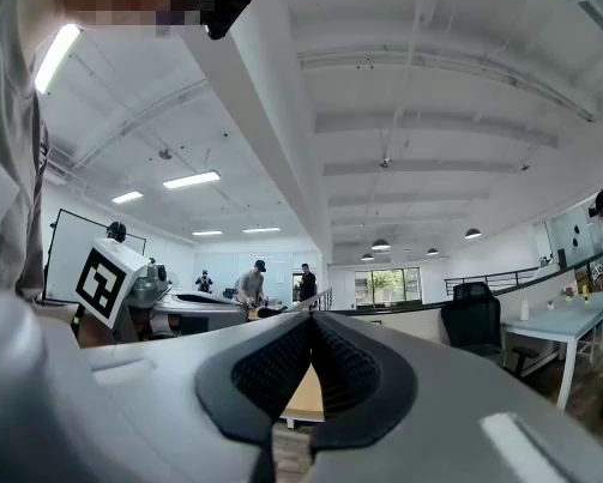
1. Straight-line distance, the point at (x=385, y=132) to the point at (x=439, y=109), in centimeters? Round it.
100
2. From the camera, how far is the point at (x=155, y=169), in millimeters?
3529
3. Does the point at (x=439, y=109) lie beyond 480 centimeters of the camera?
no
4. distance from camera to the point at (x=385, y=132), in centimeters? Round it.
262
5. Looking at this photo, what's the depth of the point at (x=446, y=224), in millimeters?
5782
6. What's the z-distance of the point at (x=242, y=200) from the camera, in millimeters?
5282
